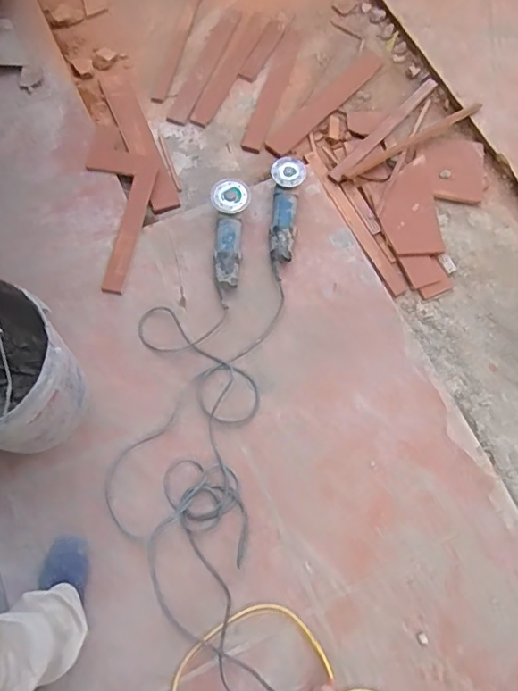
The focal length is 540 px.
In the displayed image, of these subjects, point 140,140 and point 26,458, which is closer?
point 26,458

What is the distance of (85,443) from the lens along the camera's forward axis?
1260 millimetres

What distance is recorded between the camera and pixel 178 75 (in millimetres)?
1723

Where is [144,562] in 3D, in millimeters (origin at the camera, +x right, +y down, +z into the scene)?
(-252, 478, 1186)

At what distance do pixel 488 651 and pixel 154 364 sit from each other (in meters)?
0.960

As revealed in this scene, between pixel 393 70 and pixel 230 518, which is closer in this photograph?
pixel 230 518

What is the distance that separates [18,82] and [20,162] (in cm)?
25.3

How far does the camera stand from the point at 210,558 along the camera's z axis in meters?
1.183

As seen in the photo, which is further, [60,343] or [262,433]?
[262,433]

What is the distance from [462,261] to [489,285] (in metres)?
0.101

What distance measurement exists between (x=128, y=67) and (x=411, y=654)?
5.945ft

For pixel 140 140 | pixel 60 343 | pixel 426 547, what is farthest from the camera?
pixel 140 140

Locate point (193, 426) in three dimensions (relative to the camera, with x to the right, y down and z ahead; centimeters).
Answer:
(-15.4, 19.0, 126.7)

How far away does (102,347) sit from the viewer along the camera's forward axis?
4.352ft

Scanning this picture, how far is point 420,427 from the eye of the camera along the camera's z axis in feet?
4.239

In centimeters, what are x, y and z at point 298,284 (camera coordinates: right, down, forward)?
(10.3, -15.9, 140.2)

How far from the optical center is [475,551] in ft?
3.909

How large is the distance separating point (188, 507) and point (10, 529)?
396 mm

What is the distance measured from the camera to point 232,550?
1188mm

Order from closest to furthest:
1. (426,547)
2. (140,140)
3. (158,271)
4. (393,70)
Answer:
(426,547)
(158,271)
(140,140)
(393,70)

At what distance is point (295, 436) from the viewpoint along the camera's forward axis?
1.278 metres

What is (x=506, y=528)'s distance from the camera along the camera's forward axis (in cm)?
121.9

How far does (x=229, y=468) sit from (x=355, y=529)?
313 millimetres
